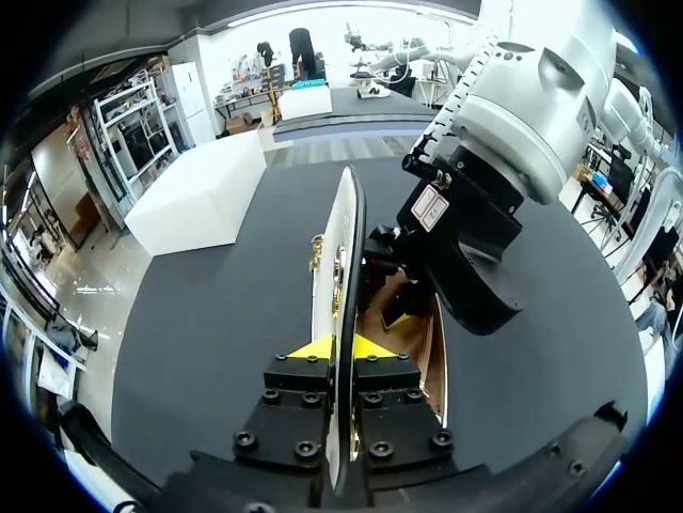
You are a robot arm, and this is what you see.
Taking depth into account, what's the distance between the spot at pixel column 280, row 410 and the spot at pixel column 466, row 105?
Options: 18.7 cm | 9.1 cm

18.7 cm

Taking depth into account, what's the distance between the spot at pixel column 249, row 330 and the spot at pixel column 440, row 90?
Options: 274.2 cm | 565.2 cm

565.2 cm

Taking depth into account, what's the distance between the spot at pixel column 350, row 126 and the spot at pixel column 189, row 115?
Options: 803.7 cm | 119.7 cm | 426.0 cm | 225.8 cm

426.0 cm

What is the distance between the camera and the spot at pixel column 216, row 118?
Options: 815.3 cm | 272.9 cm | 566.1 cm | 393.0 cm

393.0 cm

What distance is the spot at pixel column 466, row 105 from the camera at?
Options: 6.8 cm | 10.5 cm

10.5 cm

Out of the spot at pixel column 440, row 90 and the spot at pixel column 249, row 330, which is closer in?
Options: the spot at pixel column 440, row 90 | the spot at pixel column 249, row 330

the spot at pixel column 249, row 330

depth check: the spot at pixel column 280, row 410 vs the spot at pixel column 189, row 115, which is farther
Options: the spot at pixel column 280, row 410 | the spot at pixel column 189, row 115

the spot at pixel column 189, row 115

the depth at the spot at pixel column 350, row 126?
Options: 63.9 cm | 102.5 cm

102.5 cm

